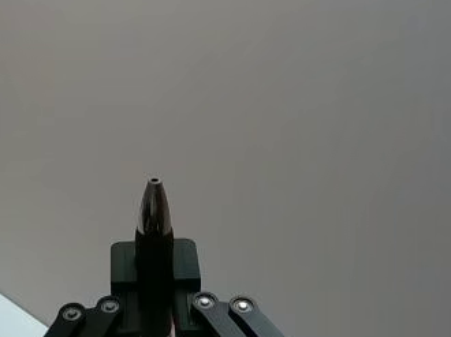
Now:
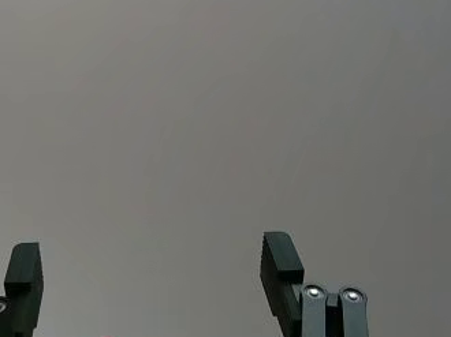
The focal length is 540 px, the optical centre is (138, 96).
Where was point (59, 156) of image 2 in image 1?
[137, 174]
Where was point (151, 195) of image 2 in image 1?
[237, 218]
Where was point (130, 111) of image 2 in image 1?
[213, 129]
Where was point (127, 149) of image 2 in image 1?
[211, 169]
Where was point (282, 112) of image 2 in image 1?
[385, 133]
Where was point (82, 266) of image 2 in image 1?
hidden
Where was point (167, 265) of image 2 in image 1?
[256, 292]
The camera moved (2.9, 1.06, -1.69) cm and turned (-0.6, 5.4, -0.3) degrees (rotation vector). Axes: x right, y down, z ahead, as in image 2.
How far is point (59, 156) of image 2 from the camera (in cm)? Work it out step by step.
Same point in image 1: (137, 174)
Lens distortion: small
With the camera's turn undone = (137, 174) rotated by (0.6, -5.4, 0.3) degrees = (86, 168)
Parallax in x = 86 - 59 = 27 px
Pixels from centre = 86 - 138 = -52 px
Depth = (focal length * move right - pixels from centre * move ahead) / parallax = (540 * 2.9 - (-52) * (-1.69)) / 27 = (1566 - 87.88) / 27 = 1478.12 / 27 = 54.7 cm
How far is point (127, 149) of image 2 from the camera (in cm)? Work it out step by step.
Same point in image 1: (211, 169)
Lens distortion: small
With the camera's turn undone = (211, 169) rotated by (0.6, -5.4, 0.3) degrees = (159, 163)
Parallax in x = 159 - 127 = 32 px
Pixels from centre = 159 - 138 = 21 px
Depth = (focal length * move right - pixels from centre * move ahead) / parallax = (540 * 2.9 - 21 * (-1.69)) / 32 = (1566 - (-35.49)) / 32 = 1601.49 / 32 = 50.0 cm
